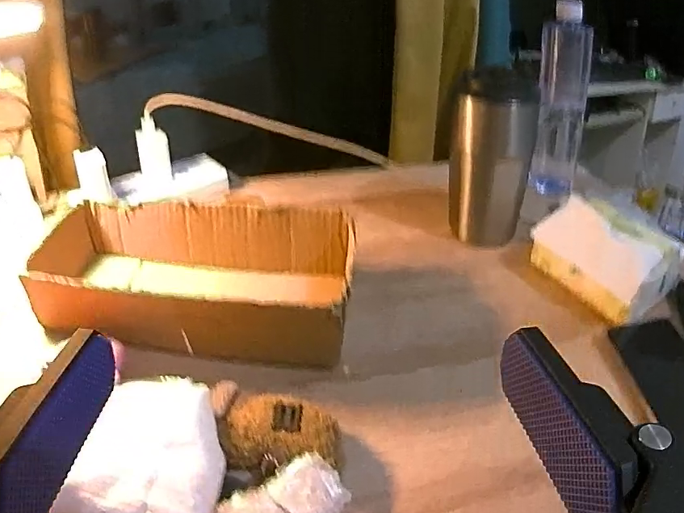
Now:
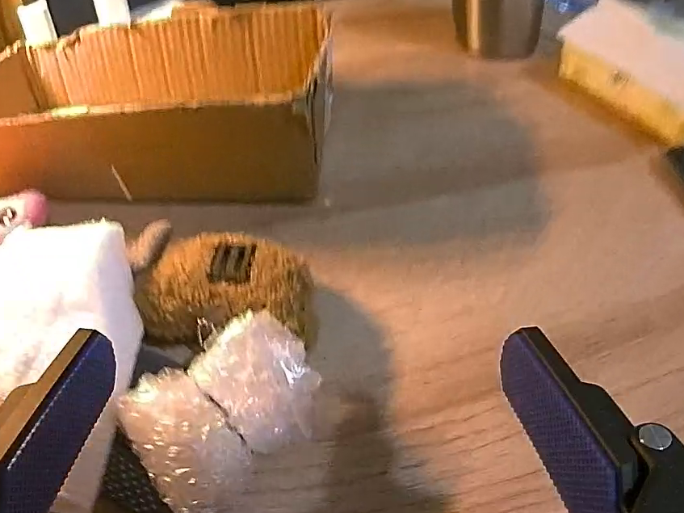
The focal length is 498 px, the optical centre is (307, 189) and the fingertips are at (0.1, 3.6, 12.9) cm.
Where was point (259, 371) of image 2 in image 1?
[314, 489]
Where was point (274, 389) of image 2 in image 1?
[322, 501]
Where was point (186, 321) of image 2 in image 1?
[256, 455]
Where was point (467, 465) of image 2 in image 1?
out of view
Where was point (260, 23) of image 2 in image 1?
[297, 219]
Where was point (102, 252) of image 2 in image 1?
[199, 409]
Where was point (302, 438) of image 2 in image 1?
out of view
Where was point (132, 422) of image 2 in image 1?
out of view
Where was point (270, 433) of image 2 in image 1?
out of view
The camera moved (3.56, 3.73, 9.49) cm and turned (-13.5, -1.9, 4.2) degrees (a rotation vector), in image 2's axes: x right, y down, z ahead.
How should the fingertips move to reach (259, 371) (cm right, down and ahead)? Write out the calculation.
Match in image 1: (314, 489)
Lens distortion: too large to triangulate
Depth by eye: about 15.2 cm
Right of the camera: about -1.5 cm
Down from the camera: about 5.8 cm
From the fingertips = (right, down, depth) - fingertips = (-1.5, 5.8, 15.2) - (0.1, 3.6, 12.9) = (-1.6, 2.2, 2.3) cm
Between the fingers? no
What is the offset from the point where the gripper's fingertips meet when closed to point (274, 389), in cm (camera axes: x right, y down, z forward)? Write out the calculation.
Match in image 1: (322, 501)
Lens distortion: too large to triangulate
Depth by eye: about 14.9 cm
Right of the camera: about -1.0 cm
Down from the camera: about 6.4 cm
From the fingertips = (right, down, depth) - fingertips = (-1.0, 6.4, 14.9) - (0.1, 3.6, 12.9) = (-1.1, 2.8, 2.0) cm
Between the fingers? no
